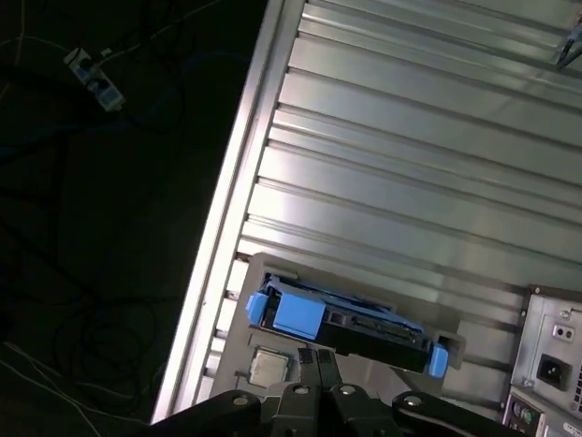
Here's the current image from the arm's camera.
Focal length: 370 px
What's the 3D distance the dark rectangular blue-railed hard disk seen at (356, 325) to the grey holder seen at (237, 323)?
0.174 m
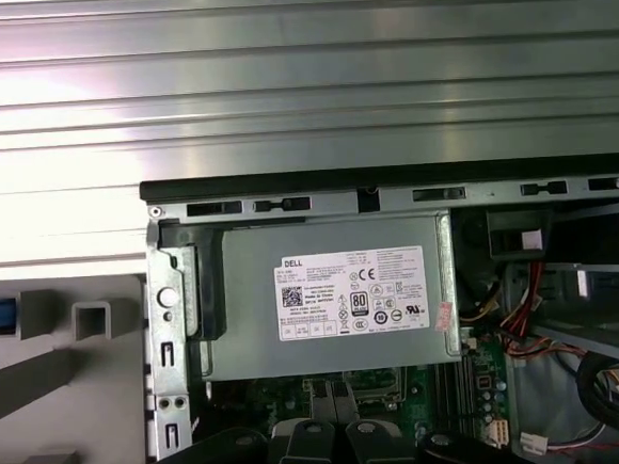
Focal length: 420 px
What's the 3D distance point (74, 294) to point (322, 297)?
0.256 m
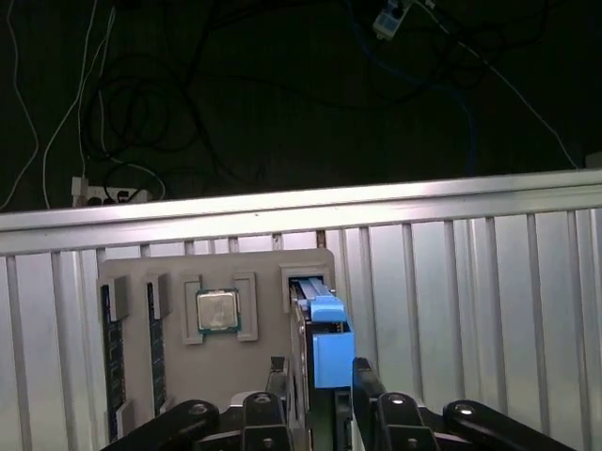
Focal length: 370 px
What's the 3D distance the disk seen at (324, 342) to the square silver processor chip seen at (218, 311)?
0.158 m
